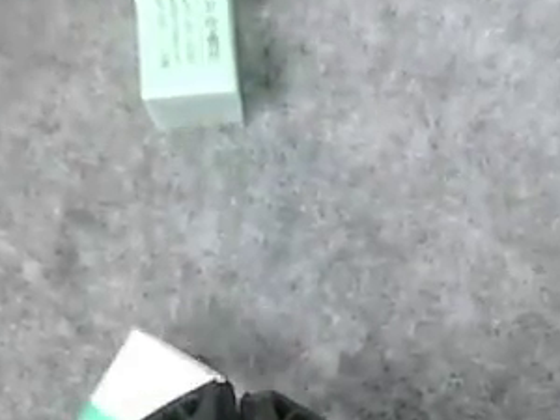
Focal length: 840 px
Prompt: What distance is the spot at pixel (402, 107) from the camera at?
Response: Approximately 6.0 inches.

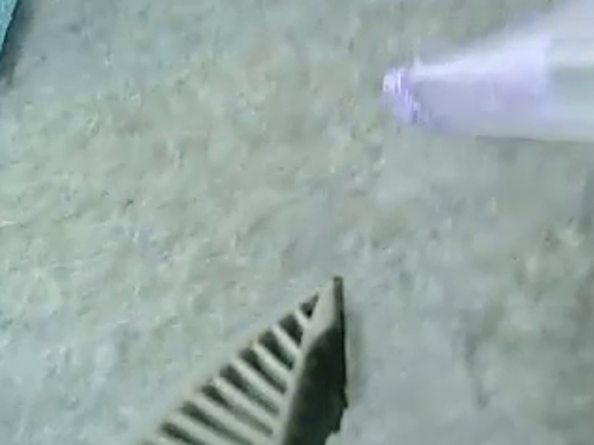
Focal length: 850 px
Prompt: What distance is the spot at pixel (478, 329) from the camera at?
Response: Approximately 10.7 inches.

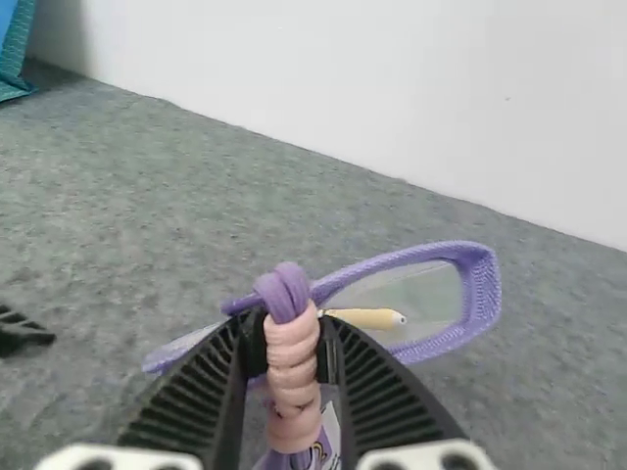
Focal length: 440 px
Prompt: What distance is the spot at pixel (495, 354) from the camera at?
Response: Approximately 14.5 inches.

